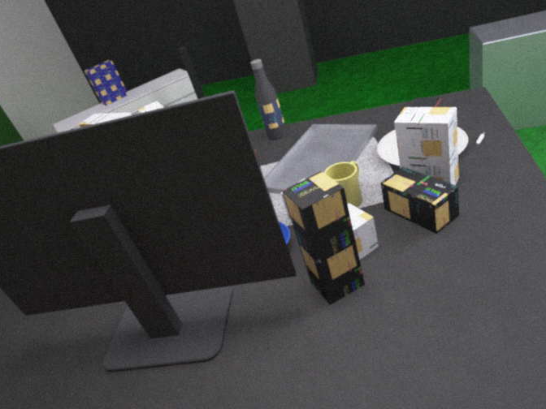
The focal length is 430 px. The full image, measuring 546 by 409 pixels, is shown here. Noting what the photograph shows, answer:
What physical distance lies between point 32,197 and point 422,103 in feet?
3.275

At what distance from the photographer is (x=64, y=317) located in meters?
0.895

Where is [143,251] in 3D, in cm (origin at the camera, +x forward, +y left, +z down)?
(68.0, 20.3, 7.4)

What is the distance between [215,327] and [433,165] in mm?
518

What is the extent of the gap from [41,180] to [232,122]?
0.293 meters

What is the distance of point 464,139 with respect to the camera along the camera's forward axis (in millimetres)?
990

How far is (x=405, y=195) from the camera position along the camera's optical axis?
0.809 m

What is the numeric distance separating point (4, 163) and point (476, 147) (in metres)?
0.921

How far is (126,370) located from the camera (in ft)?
2.410

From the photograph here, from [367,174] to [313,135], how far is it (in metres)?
0.281

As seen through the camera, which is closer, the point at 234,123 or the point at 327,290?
the point at 234,123

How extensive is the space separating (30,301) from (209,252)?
0.359 m

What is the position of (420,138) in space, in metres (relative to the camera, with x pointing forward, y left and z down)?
(0.829, -0.285, -0.128)

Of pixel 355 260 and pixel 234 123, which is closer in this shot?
pixel 234 123

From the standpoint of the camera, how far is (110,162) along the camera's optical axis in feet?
1.920

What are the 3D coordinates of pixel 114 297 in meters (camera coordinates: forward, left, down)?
(0.749, 0.273, 0.160)

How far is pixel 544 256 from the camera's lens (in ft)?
2.264

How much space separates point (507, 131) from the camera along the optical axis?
3.274 feet

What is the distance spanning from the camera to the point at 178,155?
57.1cm

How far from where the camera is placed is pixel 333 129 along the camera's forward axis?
1233mm
